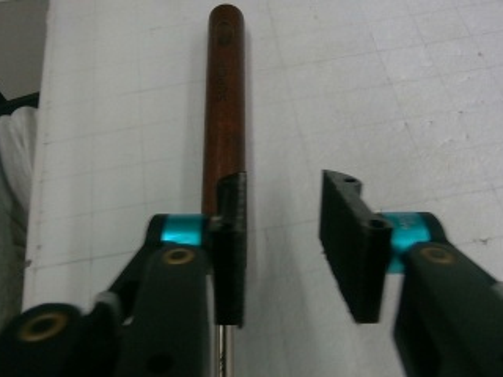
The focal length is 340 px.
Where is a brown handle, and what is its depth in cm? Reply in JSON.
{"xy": [225, 74], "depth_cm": 15.2}
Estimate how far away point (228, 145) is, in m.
0.137
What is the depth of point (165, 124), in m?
0.159
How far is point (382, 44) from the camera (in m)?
0.168
